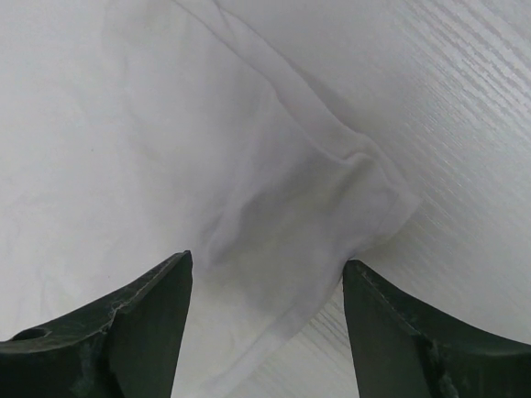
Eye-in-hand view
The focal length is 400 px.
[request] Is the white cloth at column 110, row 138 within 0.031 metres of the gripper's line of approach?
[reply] No
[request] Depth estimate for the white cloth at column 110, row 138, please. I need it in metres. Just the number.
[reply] 0.169
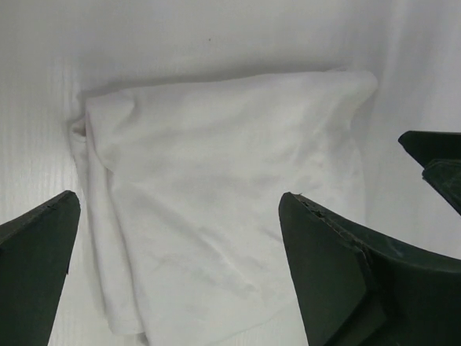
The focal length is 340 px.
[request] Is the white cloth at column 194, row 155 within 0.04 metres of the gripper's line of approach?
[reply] No
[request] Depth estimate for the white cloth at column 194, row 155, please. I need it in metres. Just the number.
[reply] 0.270
